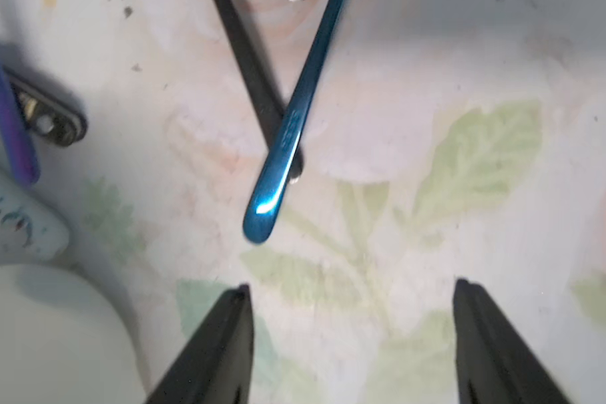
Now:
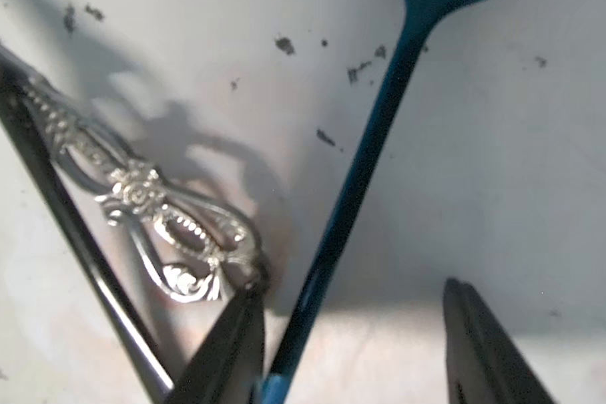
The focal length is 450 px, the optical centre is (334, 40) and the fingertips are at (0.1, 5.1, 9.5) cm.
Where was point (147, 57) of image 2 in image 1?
out of view
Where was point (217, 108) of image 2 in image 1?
out of view
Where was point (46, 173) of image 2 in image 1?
out of view
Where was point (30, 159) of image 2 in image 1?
out of view
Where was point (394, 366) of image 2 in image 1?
[395, 44]
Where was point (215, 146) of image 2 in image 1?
out of view
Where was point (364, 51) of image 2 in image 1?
out of view
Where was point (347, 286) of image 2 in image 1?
out of view
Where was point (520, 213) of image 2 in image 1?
out of view
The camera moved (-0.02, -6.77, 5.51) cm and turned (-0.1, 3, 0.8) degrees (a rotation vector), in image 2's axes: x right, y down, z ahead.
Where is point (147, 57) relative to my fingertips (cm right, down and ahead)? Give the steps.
Same point in image 1: out of view, so can't triangulate
Depth by eye ~ 9.8 cm
Right of the camera = (x - centre x) * depth / focal length = (147 - 334) * 9.8 / 450 = -4.1 cm
Down from the camera = (y - centre y) * depth / focal length = (57 - 40) * 9.8 / 450 = 0.4 cm
From the fingertips = (right, down, depth) - fingertips = (-4.1, 0.4, 9.8) - (0.1, 5.1, 9.5) = (-4.2, -4.7, 0.3) cm
Between the fingers? no
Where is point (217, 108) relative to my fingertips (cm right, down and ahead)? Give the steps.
Same point in image 1: out of view, so can't triangulate
Depth by eye ~ 9.8 cm
Right of the camera = (x - centre x) * depth / focal length = (217 - 334) * 9.8 / 450 = -2.5 cm
Down from the camera = (y - centre y) * depth / focal length = (108 - 40) * 9.8 / 450 = 1.5 cm
From the fingertips = (right, down, depth) - fingertips = (-2.5, 1.5, 9.8) - (0.1, 5.1, 9.5) = (-2.6, -3.6, 0.3) cm
Between the fingers? no
